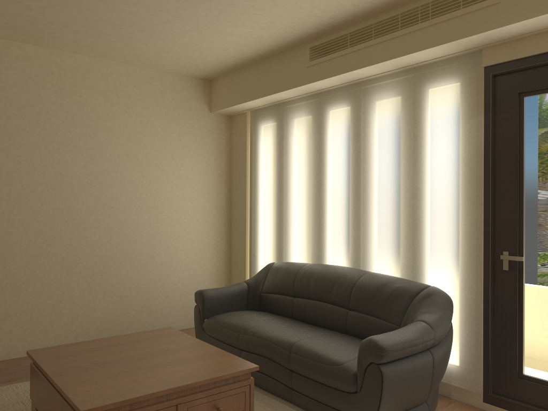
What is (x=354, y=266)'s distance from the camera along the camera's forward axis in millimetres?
4355

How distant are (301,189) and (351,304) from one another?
152cm

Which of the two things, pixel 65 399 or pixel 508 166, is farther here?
pixel 508 166

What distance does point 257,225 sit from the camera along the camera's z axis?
5535mm

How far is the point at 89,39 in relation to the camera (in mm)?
4422

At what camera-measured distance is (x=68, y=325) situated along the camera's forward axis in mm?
4798

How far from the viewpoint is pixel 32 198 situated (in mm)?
4591

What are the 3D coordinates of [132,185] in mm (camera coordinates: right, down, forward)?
(-1551, -215, 5219)

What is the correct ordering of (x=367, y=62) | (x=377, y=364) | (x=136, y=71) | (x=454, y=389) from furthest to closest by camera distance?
(x=136, y=71), (x=367, y=62), (x=454, y=389), (x=377, y=364)

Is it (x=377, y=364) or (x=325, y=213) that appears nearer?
(x=377, y=364)

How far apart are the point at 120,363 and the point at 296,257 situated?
7.97ft

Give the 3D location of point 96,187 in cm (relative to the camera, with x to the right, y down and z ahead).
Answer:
(-186, -19, 497)

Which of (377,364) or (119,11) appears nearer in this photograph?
(377,364)

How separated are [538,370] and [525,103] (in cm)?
181

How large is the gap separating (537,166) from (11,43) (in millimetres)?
4615

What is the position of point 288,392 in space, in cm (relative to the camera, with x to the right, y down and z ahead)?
(10, 138, 349)

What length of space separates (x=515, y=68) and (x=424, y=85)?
2.30 ft

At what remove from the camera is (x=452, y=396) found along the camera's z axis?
11.8 ft

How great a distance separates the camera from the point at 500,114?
3356 mm

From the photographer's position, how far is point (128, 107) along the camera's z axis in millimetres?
5187

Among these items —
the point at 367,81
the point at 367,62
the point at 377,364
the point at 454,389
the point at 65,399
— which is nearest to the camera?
the point at 65,399

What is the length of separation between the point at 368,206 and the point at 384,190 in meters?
0.22

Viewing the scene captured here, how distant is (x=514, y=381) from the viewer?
327cm
